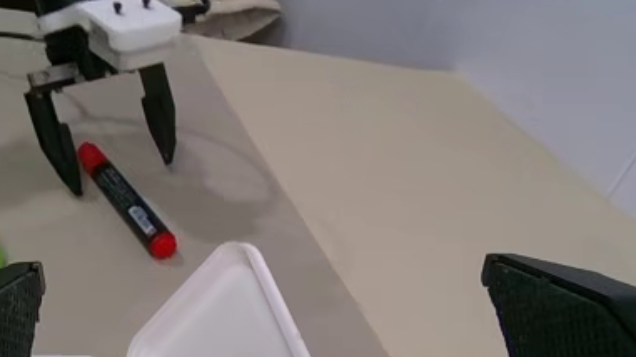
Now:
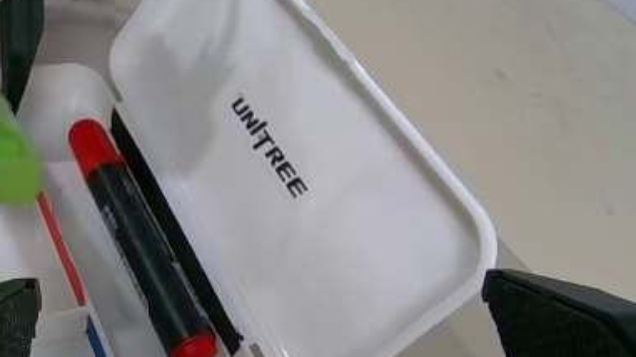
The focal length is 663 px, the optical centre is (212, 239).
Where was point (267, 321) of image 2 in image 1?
out of view
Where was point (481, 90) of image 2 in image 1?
out of view
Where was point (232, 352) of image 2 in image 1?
out of view
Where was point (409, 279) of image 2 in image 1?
out of view
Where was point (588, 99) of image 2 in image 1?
out of view
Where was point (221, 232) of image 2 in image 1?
out of view
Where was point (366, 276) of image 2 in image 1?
out of view
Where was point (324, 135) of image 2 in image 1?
out of view
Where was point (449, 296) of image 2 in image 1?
out of view
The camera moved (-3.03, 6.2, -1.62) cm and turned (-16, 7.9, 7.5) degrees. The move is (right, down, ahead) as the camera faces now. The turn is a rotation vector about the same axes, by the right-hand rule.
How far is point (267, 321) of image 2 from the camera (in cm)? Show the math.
In image 1: out of view, so can't triangulate
Depth by eye ≈ 24.7 cm
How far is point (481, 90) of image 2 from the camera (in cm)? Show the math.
In image 1: out of view, so can't triangulate
Depth by eye ≈ 46.0 cm
